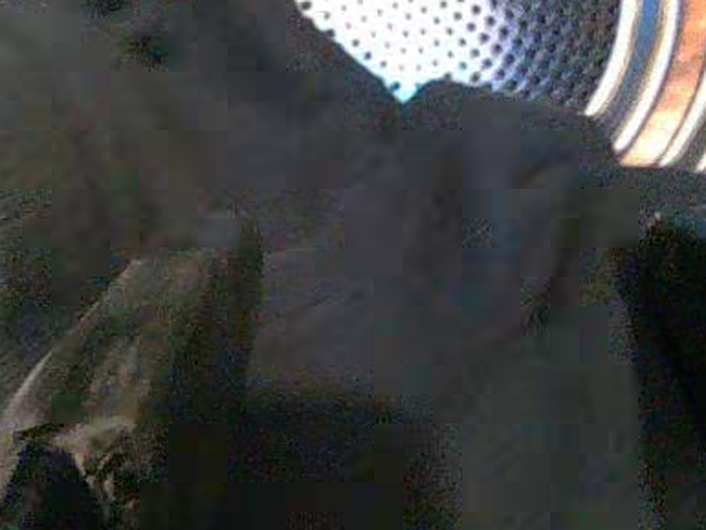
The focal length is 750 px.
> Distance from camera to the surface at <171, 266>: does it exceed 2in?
Yep.
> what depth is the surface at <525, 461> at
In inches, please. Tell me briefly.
About 3.9in.
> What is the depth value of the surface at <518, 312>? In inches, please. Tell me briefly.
4.4in.
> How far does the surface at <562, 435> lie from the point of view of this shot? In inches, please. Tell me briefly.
3.9in or so.
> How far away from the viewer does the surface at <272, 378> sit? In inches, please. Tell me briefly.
Close to 3.7in.
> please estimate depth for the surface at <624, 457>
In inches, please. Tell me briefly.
Approximately 3.7in.
